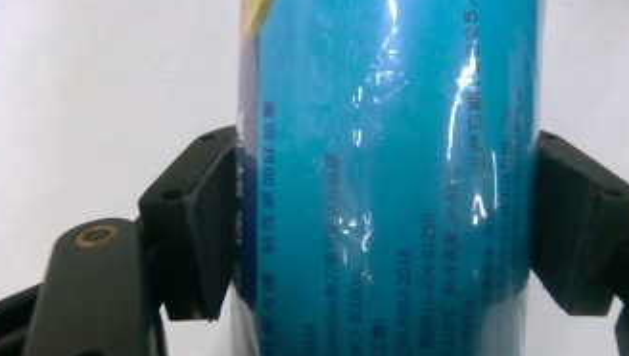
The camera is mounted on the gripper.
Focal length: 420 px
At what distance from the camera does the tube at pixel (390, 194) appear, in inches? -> It's 2.7 inches away.
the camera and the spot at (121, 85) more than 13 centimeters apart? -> yes
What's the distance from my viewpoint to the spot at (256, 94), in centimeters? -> Looks like 7.8 centimeters.
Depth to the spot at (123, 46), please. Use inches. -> Depth: 7.4 inches.
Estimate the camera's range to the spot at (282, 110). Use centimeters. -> 7.4 centimeters from the camera.
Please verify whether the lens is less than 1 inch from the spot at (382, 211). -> no
